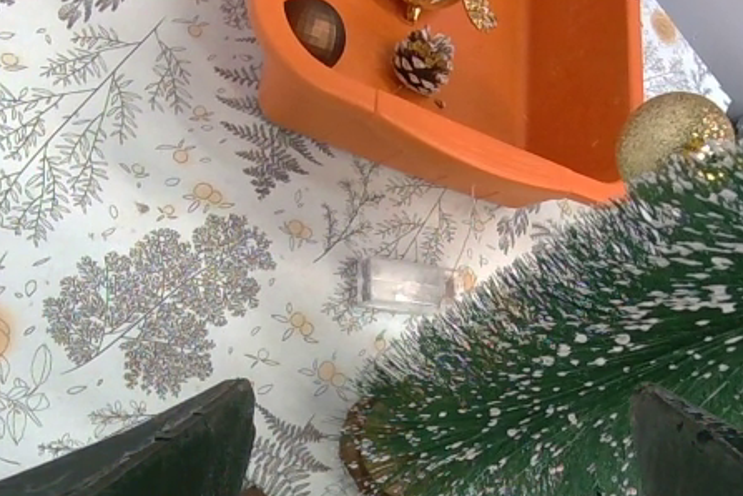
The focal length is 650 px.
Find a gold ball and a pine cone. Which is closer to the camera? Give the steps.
Gold ball: pixel (674, 124), depth ≈ 20.7 cm
Pine cone: pixel (423, 59), depth ≈ 45.0 cm
Depths: 20.7 < 45.0
Closer: gold ball
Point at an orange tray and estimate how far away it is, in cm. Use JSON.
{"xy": [541, 95], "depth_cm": 54.2}
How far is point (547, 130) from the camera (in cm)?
52.8
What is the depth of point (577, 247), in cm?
17.3
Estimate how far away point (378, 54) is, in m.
0.474
